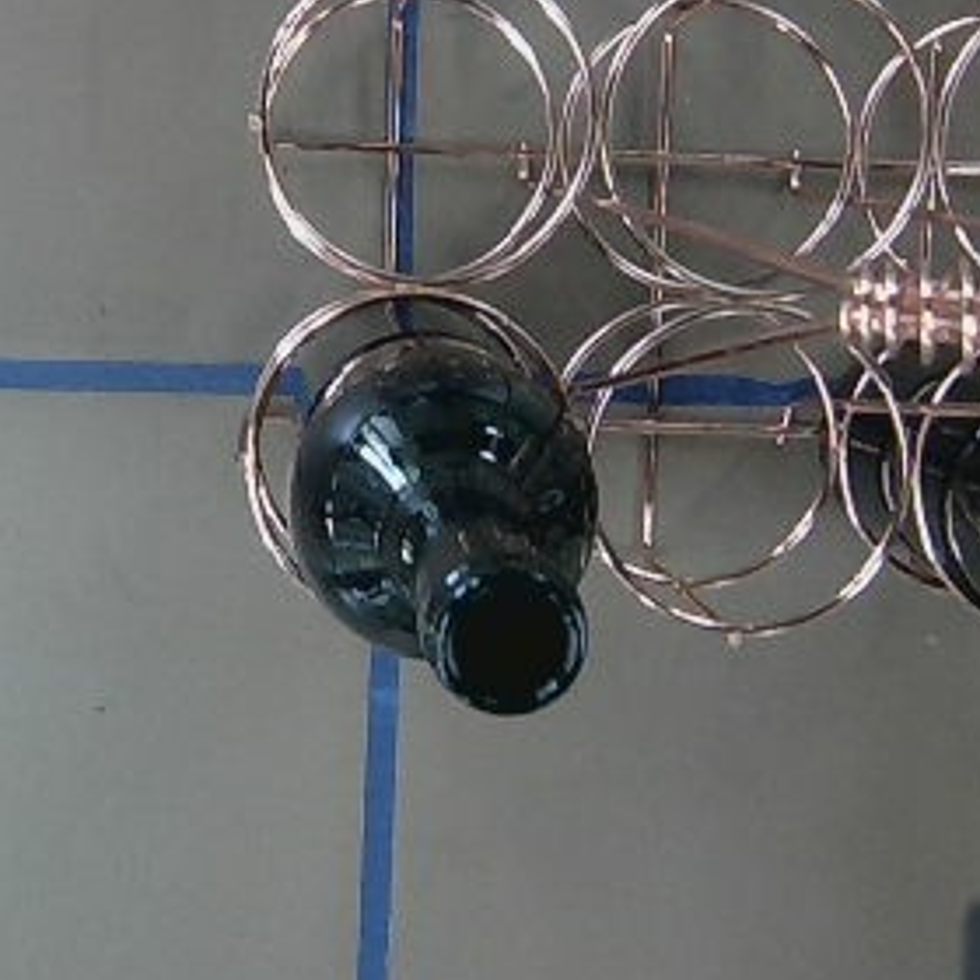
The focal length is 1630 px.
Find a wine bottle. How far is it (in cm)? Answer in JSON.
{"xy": [442, 488], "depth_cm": 34.6}
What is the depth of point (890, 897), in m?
0.544
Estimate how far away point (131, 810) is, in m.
0.534
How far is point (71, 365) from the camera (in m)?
0.527
